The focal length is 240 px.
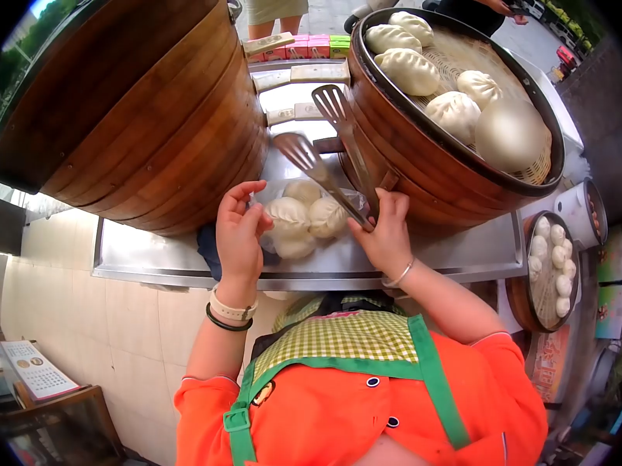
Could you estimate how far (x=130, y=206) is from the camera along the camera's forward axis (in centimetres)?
27.0

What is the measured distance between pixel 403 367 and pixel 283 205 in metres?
0.305

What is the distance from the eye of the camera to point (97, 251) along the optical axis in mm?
474

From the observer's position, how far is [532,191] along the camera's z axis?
8.04 inches

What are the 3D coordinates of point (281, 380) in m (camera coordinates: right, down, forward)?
(-0.027, 0.131, 0.182)

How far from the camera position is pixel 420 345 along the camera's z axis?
0.200 metres

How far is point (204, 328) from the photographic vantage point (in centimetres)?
28.0

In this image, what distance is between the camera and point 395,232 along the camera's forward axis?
31.8 cm

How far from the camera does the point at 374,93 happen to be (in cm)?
24.7

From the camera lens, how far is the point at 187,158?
272mm

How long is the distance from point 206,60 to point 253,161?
0.249 m

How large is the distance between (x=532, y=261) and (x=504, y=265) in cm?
18.2

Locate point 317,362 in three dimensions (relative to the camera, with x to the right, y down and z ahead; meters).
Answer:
(0.006, 0.117, 0.194)

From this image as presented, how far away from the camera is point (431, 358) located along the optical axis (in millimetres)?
180

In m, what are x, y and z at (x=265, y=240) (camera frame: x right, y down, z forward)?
(-0.078, 0.013, 0.407)

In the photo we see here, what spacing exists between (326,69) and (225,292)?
1.112ft
